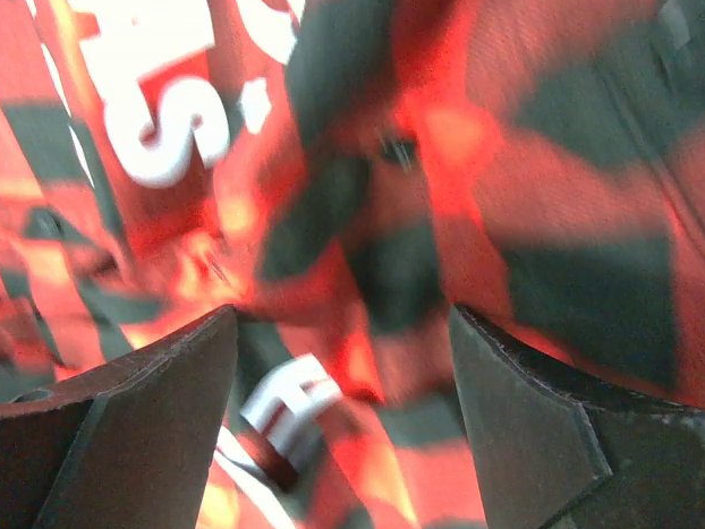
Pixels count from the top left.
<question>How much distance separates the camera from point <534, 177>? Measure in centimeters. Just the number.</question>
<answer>11.1</answer>
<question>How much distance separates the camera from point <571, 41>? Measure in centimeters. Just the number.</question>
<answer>9.6</answer>
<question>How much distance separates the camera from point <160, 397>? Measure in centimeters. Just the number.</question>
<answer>9.3</answer>
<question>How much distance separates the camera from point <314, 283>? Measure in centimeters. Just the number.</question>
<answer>14.9</answer>
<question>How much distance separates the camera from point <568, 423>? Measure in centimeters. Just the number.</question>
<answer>6.5</answer>
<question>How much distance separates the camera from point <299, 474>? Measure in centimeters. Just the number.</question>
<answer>19.6</answer>
